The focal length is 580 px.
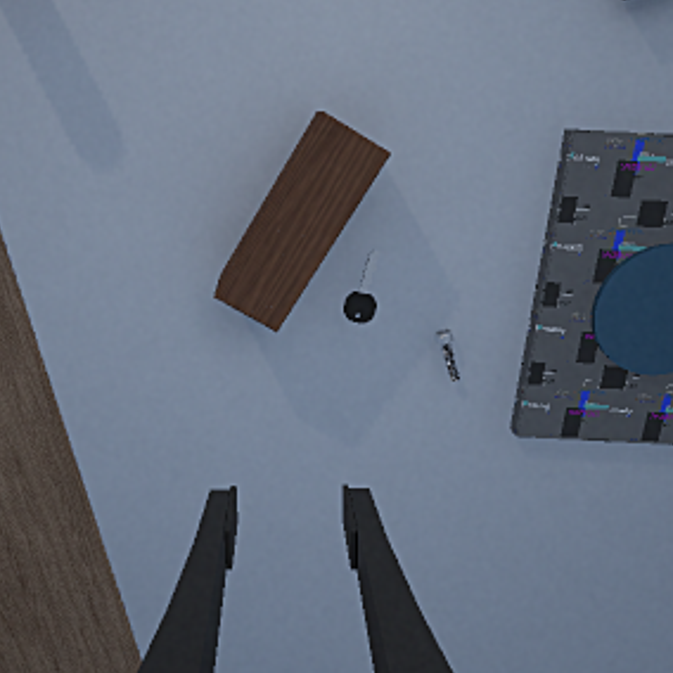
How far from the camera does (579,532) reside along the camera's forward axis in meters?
0.470

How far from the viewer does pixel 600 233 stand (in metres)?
0.375

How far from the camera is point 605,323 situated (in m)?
0.393

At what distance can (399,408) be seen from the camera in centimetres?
41.7

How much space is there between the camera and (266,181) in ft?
1.142

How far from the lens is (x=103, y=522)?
0.425 m

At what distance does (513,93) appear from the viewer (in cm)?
34.7

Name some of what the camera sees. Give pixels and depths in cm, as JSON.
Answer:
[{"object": "block", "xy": [299, 221], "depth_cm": 30.9}, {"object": "coaster", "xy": [664, 309], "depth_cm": 39.4}, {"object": "bolt", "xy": [444, 342], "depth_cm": 39.0}, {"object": "book", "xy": [619, 221], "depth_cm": 37.4}, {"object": "key", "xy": [361, 297], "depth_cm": 38.0}]
